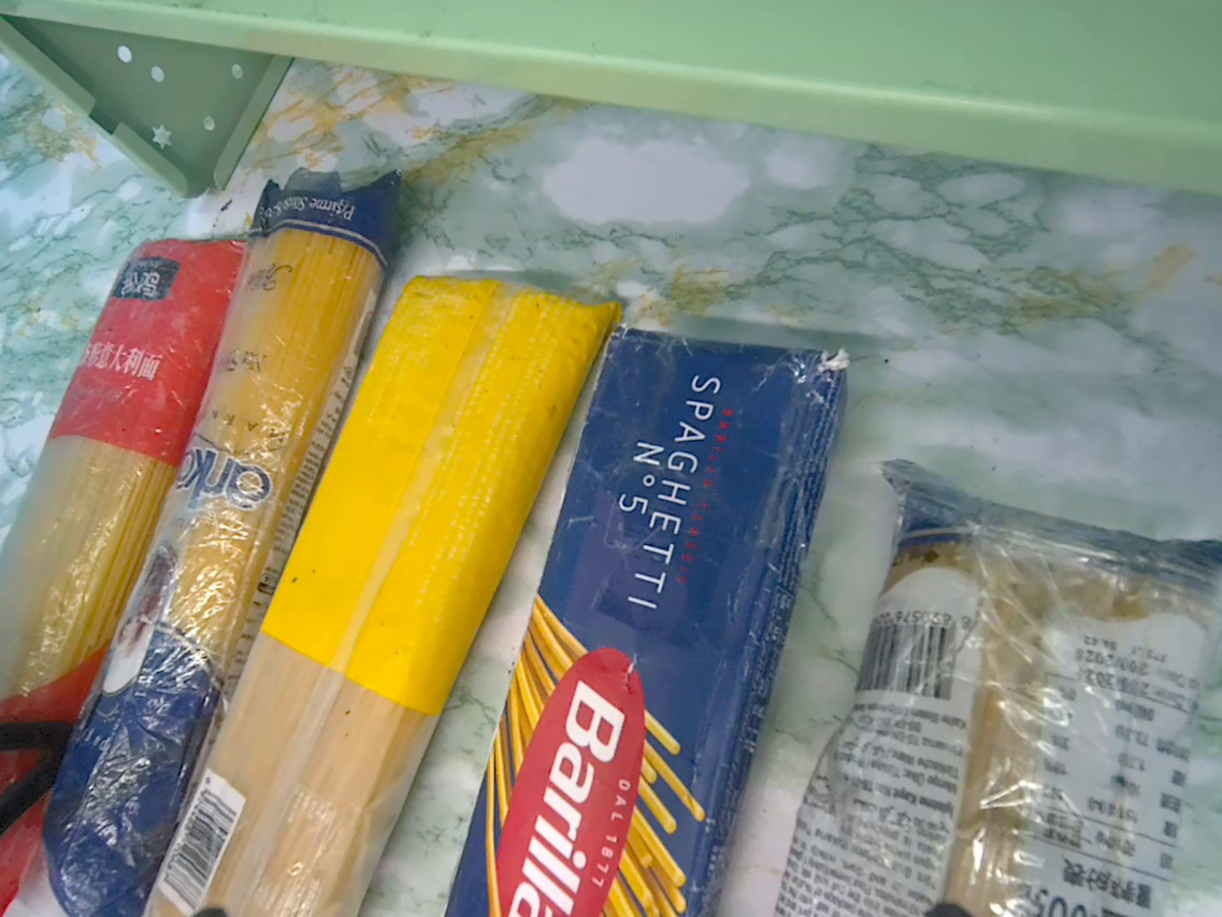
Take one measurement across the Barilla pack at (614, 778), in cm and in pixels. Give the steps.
Physical size ≈ 6.6 cm
Edge pixels: (493, 745), (734, 811)
Apparent size = √((734 − 493)² + (811 − 745)²) = 250 px
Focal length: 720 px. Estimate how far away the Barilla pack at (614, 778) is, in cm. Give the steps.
Depth = focal length × physical size / apparent size = 720 × 6.6 / 250 = 19.0 cm
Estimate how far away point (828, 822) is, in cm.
17.5
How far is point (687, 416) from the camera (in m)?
0.212
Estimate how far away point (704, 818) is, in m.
0.185
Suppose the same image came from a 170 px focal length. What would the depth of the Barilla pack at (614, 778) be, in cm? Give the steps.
Depth = focal length × physical size / apparent size = 170 × 6.6 / 250 = 4.5 cm
